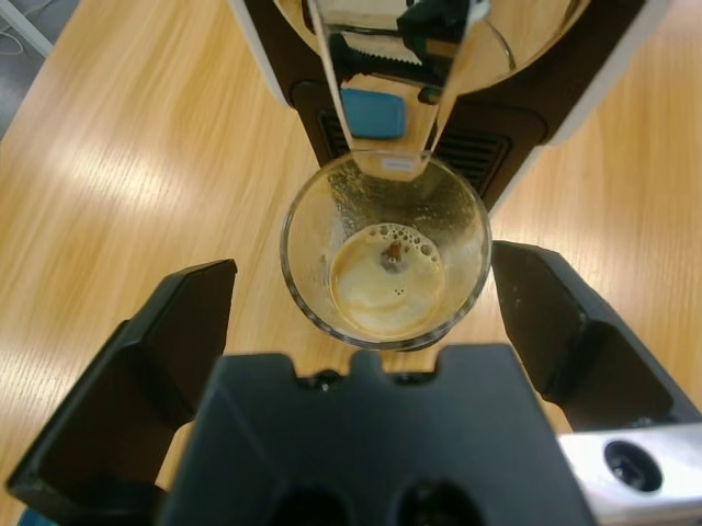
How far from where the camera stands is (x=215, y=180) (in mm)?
249

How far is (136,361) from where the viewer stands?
7.2 cm

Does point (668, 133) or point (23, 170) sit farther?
point (23, 170)

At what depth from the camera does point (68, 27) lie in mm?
301

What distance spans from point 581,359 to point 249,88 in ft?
0.968

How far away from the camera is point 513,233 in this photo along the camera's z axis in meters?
0.218

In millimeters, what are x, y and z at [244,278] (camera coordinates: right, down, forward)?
(-80, -4, 229)

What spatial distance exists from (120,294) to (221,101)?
17.0 cm

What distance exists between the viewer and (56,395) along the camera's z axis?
22.1 centimetres

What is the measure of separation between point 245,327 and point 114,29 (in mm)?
316

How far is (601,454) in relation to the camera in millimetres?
46

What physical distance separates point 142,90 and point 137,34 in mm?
67

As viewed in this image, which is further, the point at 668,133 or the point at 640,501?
the point at 668,133

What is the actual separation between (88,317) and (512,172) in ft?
0.929

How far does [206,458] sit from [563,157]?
27.1 centimetres

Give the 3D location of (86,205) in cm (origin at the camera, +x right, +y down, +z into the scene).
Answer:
(-21.4, -6.2, 25.4)

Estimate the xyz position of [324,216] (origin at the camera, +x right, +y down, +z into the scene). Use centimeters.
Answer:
(-1.4, -2.8, 13.2)

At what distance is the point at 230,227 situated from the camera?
0.238m

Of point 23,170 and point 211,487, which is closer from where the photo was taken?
point 211,487

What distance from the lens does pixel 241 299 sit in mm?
226

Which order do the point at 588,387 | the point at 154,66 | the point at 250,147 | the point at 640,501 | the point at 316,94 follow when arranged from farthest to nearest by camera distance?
the point at 154,66, the point at 250,147, the point at 316,94, the point at 588,387, the point at 640,501

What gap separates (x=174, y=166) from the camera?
10.03 inches

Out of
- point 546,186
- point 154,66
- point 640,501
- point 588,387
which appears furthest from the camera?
point 154,66
